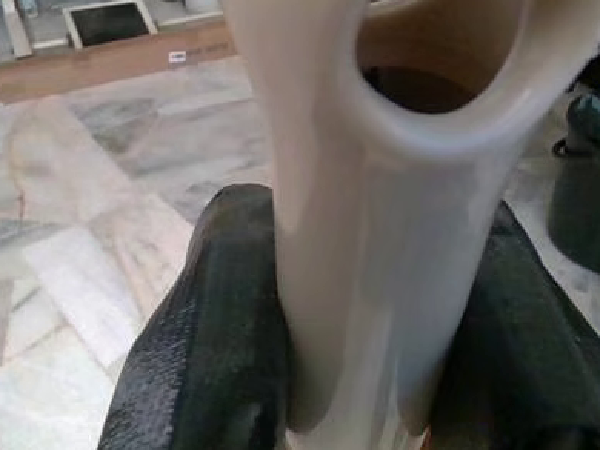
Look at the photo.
Operator: How far does the camera sit from point 311,366?
Robot: approx. 7.0 centimetres
Operator: Point 20,416 — depth?
Robot: approx. 101.4 centimetres
Operator: which is deeper point 22,421 or point 14,231
Robot: point 14,231
Operator: Find the depth of point 433,401.
Robot: approx. 7.7 centimetres
Operator: In terms of distance to the camera, which is greater: point 297,447 or point 63,393?
Robot: point 63,393
Operator: Kindly provide the distance between point 20,416 and point 433,401.
Robot: approx. 107.8 centimetres
Operator: Based on this photo, what's the distance between point 63,393 and point 311,366?
Robot: approx. 107.7 centimetres
